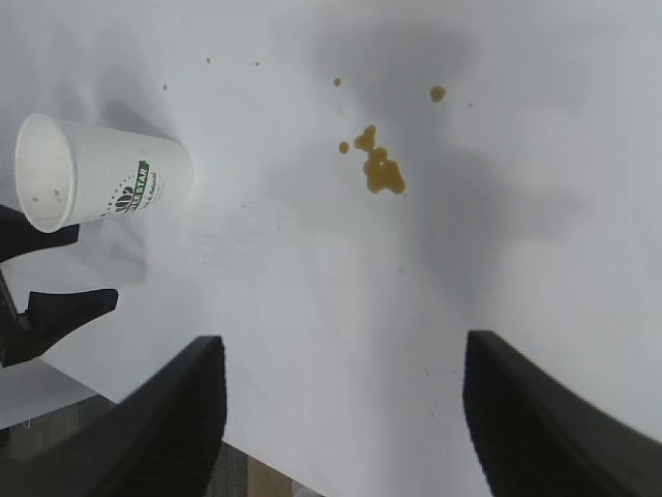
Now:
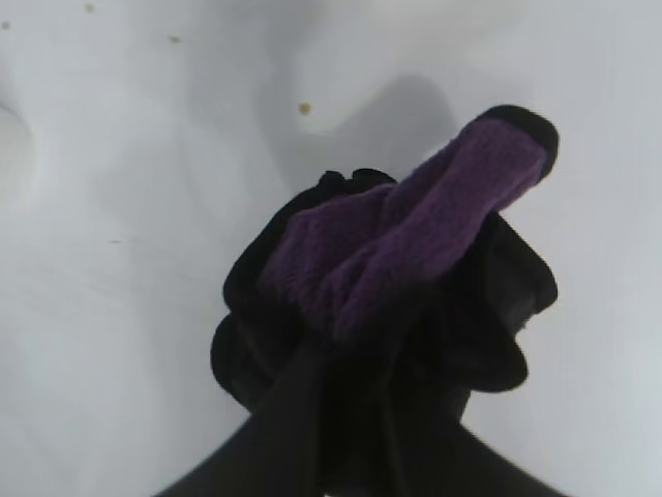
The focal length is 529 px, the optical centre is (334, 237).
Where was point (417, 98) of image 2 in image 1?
[393, 51]
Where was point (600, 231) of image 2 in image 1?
[532, 101]
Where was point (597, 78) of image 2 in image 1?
out of view
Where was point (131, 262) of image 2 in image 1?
[247, 217]
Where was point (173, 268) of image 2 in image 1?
[271, 214]
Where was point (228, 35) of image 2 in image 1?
[273, 52]
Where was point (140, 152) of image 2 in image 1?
[239, 145]
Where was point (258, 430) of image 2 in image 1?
on the gripper
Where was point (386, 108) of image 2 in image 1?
[376, 64]
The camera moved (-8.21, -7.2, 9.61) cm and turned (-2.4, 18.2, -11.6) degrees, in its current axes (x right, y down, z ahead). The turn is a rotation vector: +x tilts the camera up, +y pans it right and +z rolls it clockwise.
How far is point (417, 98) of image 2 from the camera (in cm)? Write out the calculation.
In image 1: (393, 51)
Lens distortion: small
With the camera's turn undone = (393, 51) rotated by (2.4, -18.2, 11.6) degrees = (264, 24)
Disparity in x = 264 - 417 = -153 px
Pixels from centre = 264 - 334 = -70 px
Depth = (focal length * move right - pixels from centre * move ahead) / disparity = (529 * (-8.21) - (-70) * 9.61) / (-153) = (-4343.09 - (-672.7)) / (-153) = -3670.39 / (-153) = 24.0 cm
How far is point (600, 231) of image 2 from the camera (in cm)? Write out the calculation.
In image 1: (532, 101)
Lens distortion: small
With the camera's turn undone = (532, 101) rotated by (2.4, -18.2, 11.6) degrees = (381, 111)
Disparity in x = 381 - 600 = -219 px
Pixels from centre = 381 - 334 = 47 px
Depth = (focal length * move right - pixels from centre * move ahead) / disparity = (529 * (-8.21) - 47 * 9.61) / (-219) = (-4343.09 - 451.67) / (-219) = -4794.76 / (-219) = 21.9 cm
